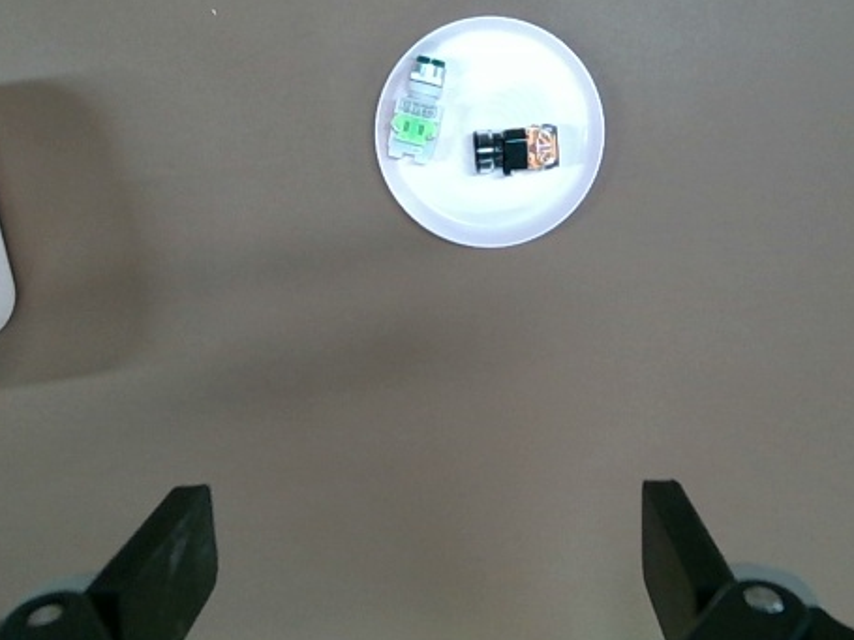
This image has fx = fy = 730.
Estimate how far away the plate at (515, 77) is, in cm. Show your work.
Real size ≈ 18.5 cm
Opposite edges: (489, 17), (489, 246)
Size in the image = 246 - 17 = 229 px
Distance from the camera = focal length · real size / size in the image = 730 · 18.5 / 229 = 59.0 cm
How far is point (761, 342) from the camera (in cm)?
62.5
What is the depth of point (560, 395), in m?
0.635
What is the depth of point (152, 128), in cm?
60.7
